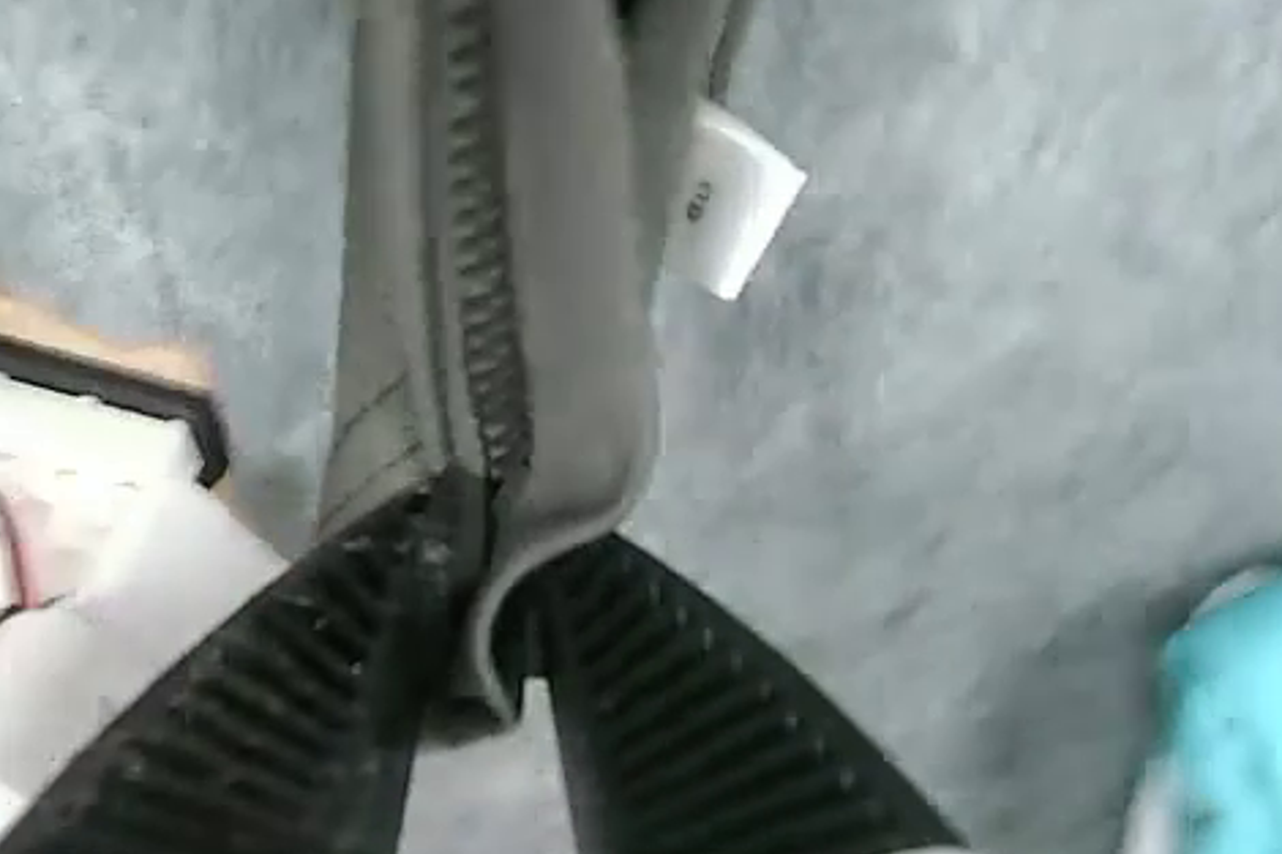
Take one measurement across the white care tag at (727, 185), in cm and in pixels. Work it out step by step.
Real size ≈ 2.1 cm
Endpoints: (685, 256), (758, 134)
Size in pixels = sqrt((758 - 685)^2 + (256 - 134)^2) = 142 px
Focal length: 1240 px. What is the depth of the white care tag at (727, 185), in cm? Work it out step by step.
Distance from the camera = focal length * real size / size in pixels = 1240 * 2.1 / 142 = 18.3 cm
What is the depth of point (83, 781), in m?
0.089
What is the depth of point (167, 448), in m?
0.213
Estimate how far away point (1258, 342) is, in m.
0.223
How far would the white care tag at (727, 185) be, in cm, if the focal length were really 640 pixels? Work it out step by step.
Distance from the camera = focal length * real size / size in pixels = 640 * 2.1 / 142 = 9.5 cm
